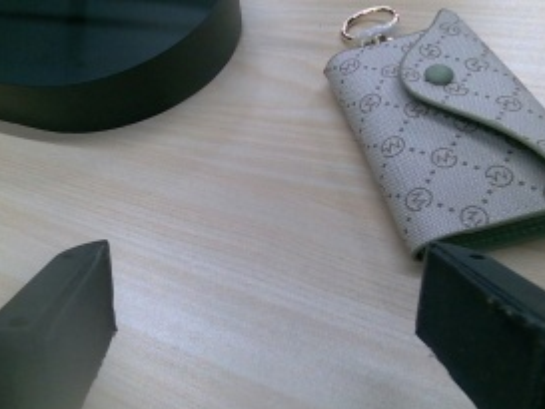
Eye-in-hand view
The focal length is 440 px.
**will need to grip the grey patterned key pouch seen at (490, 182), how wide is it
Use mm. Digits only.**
60

